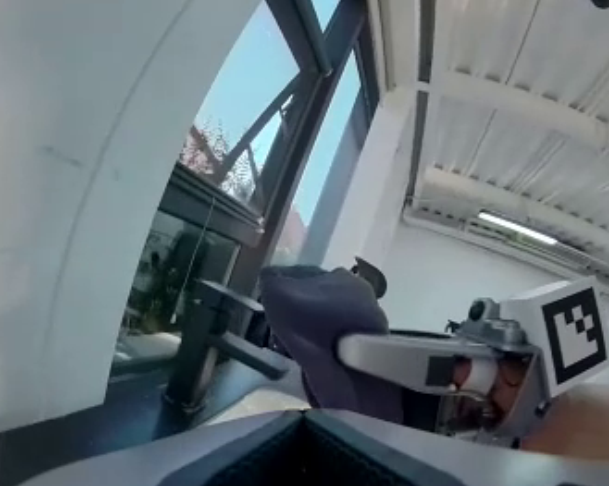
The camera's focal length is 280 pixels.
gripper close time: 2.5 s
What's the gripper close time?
2.5 s
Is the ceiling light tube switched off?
No
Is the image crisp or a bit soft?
A bit soft
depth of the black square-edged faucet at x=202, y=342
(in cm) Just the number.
34.3
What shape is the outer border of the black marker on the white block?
The marker's outer border is roughly square.
